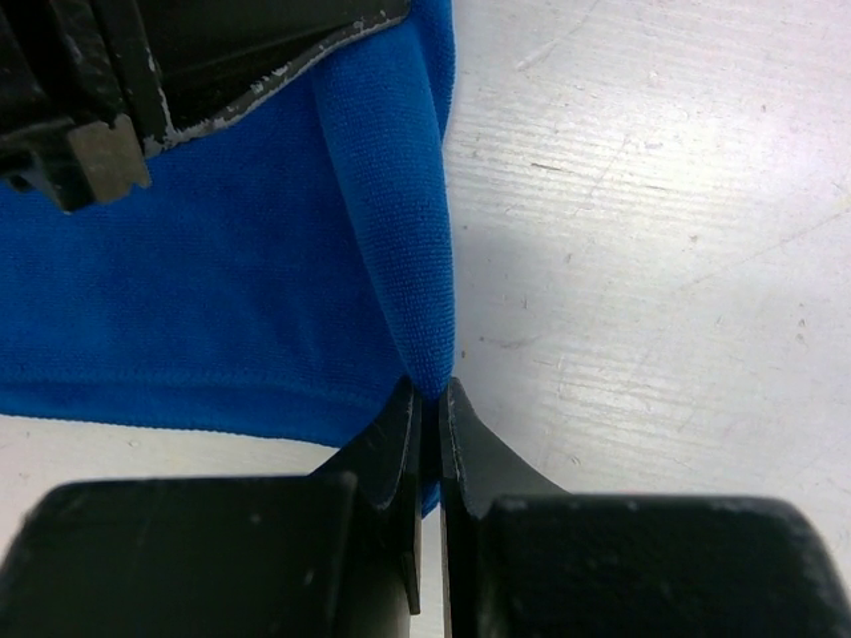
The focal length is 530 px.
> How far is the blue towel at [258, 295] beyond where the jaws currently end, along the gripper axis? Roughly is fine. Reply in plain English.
Counting only the direction the gripper points, the blue towel at [258, 295] is ahead of the jaw tips by 4 cm.
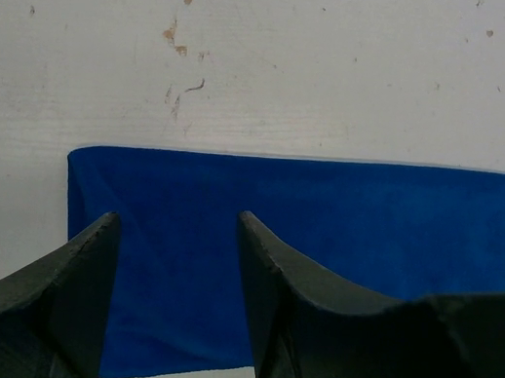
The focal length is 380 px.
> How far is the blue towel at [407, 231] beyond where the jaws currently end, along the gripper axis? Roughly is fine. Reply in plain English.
Counting only the direction the gripper points, the blue towel at [407, 231] is ahead of the jaw tips by 7 cm.
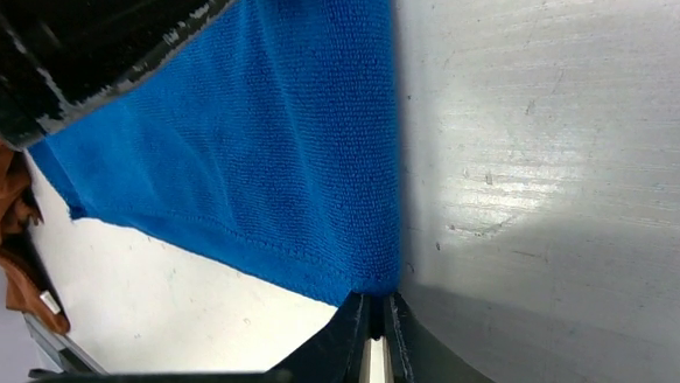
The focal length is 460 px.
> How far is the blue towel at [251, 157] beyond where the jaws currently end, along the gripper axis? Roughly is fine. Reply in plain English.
Counting only the direction the gripper points, the blue towel at [251, 157] is ahead of the jaw tips by 5 cm.
